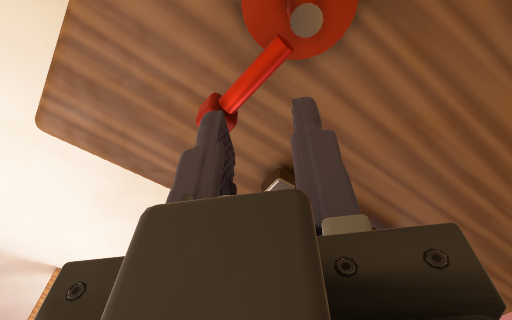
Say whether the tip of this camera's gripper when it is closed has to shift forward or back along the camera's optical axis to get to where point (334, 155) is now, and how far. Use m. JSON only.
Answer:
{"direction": "back", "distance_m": 0.048}

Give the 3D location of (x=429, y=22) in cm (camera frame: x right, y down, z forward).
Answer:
(11.4, -9.1, 21.1)

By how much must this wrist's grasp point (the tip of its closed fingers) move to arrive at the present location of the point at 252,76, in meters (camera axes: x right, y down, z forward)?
(-0.005, -0.028, 0.009)

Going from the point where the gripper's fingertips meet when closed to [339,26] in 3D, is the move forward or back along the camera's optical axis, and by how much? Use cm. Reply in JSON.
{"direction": "forward", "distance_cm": 3.1}

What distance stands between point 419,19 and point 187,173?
0.618ft

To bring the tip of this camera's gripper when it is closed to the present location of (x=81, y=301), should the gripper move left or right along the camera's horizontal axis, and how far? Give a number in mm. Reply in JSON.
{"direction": "left", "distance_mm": 42}

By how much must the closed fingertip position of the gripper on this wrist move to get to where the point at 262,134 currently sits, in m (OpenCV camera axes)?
(0.003, -0.006, 0.110)

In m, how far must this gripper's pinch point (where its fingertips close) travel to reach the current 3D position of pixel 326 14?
0.08

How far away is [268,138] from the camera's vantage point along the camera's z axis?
0.887ft

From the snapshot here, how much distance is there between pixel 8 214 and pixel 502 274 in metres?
1.85

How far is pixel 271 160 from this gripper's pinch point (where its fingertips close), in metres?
0.13

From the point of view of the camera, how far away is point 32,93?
3.646 feet

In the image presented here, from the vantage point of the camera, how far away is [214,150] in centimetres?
12.6

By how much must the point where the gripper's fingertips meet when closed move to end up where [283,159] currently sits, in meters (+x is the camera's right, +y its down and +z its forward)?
(0.022, 0.015, 0.127)

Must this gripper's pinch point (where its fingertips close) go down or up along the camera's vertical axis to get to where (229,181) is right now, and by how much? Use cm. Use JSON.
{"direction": "down", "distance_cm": 2.5}

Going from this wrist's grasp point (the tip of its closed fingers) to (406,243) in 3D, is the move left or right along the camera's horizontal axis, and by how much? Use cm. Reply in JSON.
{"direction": "right", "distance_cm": 2.9}

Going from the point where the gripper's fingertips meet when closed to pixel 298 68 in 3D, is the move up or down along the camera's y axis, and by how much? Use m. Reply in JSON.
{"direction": "up", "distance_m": 0.051}

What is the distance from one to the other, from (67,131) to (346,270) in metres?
0.27

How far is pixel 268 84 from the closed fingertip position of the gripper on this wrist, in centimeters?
9.2

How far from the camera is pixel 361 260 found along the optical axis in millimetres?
67
